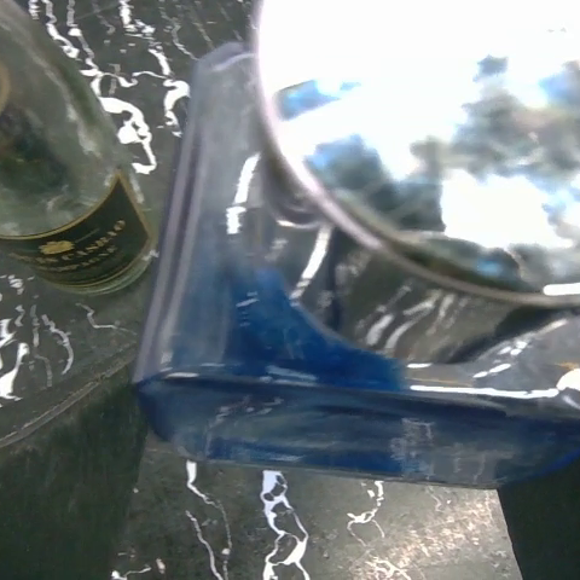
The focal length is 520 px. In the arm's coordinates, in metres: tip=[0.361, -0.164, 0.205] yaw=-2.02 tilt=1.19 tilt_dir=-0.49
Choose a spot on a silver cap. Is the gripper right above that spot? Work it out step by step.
Silver cap: at (511, 135)
Going straight down, the gripper lands at: (314, 357)
Offset right in the picture ~ 0.012 m
Offset up in the picture ~ 0.005 m
Picture right, in the arm's axes = (cos(yaw), sin(yaw)) = (cos(-2.02), sin(-2.02)) = (-0.434, -0.901)
Picture up, in the arm's axes = (-sin(yaw), cos(yaw)) = (0.901, -0.434)
Move = offset right * picture right + offset up * picture up = 0.012 * (-0.434, -0.901) + 0.005 * (0.901, -0.434) = (-0.001, -0.013) m
Target = tip + move = (0.361, -0.164) + (-0.001, -0.013) = (0.360, -0.177) m
Length of the move = sqrt((-0.001)**2 + (-0.013)**2) = 0.013 m
Lined up (within 0.02 m)? 0.013 < 0.02, so yes
